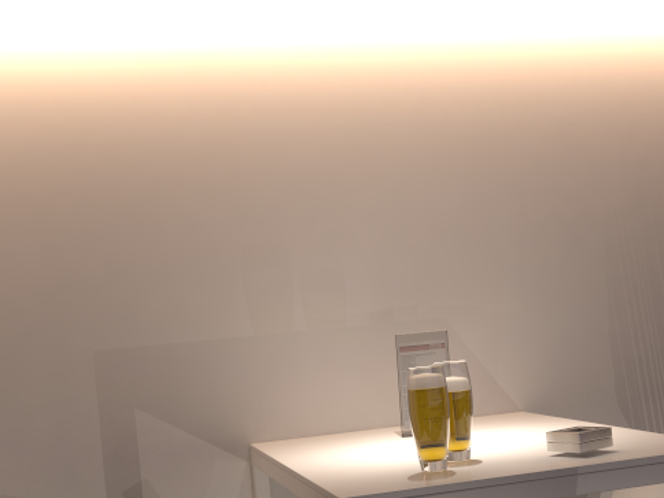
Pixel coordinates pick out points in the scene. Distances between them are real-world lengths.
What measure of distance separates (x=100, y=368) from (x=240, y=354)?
46 centimetres

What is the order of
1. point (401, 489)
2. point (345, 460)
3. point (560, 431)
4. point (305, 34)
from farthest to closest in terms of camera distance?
point (305, 34) → point (345, 460) → point (560, 431) → point (401, 489)

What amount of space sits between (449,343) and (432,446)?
140 centimetres

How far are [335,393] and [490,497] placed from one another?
4.96ft

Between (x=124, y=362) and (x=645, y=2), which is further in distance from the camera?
(x=645, y=2)

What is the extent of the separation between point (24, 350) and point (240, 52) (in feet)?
4.06

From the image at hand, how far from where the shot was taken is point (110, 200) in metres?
4.14

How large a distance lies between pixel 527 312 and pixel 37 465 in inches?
70.1

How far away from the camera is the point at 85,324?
161 inches

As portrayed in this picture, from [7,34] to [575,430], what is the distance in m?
2.28

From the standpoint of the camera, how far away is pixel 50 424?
4052mm

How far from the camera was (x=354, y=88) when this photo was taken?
171 inches

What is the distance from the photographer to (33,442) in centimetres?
404

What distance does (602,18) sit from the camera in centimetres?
455

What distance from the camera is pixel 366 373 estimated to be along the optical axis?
4.28 meters

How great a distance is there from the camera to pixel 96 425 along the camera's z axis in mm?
4081

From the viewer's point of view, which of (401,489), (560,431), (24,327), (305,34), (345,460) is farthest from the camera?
(305,34)

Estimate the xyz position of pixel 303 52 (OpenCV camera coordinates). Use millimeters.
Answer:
(-94, -680, 4313)

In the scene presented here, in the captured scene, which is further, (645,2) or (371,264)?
(645,2)

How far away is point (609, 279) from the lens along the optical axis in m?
4.49

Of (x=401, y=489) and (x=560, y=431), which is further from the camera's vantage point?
(x=560, y=431)

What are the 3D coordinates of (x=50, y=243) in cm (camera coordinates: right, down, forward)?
(-92, -1, 410)

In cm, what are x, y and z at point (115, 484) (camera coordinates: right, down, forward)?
(-72, 79, 408)
